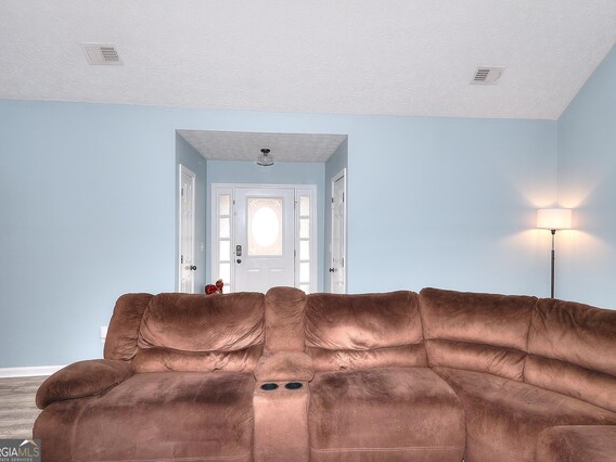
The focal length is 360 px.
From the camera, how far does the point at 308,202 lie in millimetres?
5795

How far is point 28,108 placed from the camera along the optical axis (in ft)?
12.2

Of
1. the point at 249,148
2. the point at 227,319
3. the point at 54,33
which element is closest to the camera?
the point at 227,319

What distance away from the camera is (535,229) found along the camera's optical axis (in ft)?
13.5

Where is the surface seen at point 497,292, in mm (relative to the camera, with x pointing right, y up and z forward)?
(2196, -710, 4062)

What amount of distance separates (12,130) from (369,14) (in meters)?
3.68

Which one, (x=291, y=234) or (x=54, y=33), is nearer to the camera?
(x=54, y=33)

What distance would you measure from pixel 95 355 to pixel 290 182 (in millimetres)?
3428

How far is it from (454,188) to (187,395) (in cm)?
346

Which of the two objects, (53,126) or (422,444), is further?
(53,126)

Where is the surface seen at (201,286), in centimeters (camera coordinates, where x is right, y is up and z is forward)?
(-155, -81, 523)

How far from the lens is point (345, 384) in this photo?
2.12 m

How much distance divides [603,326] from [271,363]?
1.93 meters

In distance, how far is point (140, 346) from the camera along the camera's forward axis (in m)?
2.45

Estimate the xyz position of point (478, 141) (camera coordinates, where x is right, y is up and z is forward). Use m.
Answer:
(1.99, 1.04, 4.09)

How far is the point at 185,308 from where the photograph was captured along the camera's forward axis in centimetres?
246

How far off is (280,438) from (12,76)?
13.1ft

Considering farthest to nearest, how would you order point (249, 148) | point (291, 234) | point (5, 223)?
point (291, 234) → point (249, 148) → point (5, 223)

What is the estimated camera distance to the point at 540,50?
10.7 feet

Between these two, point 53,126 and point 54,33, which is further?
point 53,126

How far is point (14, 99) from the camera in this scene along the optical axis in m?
3.71

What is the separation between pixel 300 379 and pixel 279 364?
158 mm

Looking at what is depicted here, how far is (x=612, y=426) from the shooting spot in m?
1.69
